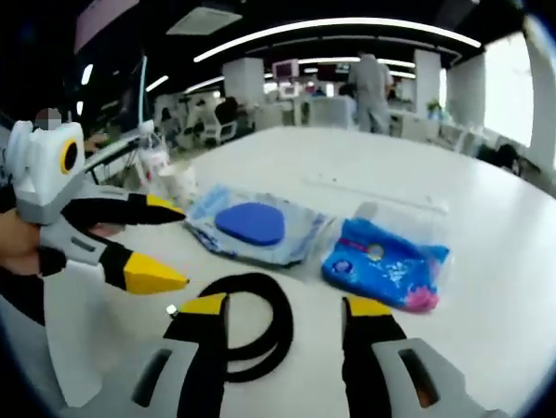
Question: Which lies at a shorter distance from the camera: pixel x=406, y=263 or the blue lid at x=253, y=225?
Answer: Pixel x=406, y=263

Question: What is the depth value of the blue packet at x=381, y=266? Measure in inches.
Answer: 7.0 inches

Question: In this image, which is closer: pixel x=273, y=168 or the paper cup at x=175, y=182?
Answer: The paper cup at x=175, y=182

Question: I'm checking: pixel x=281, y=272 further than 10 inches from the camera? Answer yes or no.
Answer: No

